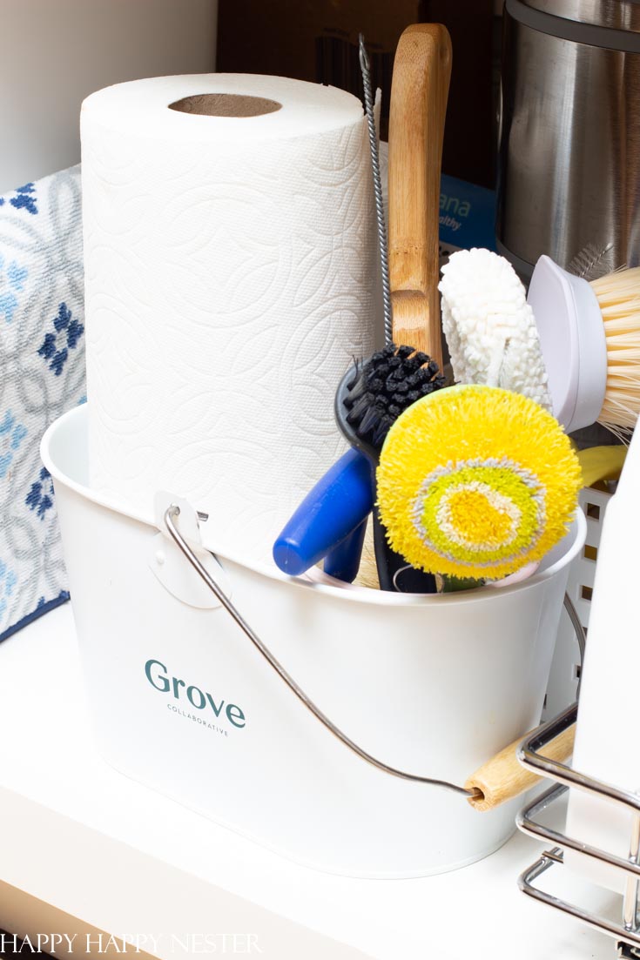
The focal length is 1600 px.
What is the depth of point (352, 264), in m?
0.840
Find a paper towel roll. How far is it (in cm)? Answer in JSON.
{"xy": [223, 292], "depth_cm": 80.6}
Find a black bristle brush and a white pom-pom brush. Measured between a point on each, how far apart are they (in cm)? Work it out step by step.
Black bristle brush: pixel (369, 432), depth ~ 72.1 cm
White pom-pom brush: pixel (491, 325), depth ~ 73.2 cm
Gap across the image ~ 7.5 cm
Depth gap = 73.2 - 72.1 = 1.1 cm
Distance = sqrt(gap across the image**2 + depth gap**2) = sqrt(7.5**2 + 1.1**2) = 7.6 cm
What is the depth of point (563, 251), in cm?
88.6
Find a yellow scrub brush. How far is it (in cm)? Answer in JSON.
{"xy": [476, 482], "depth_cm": 67.4}
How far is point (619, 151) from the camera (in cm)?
84.1
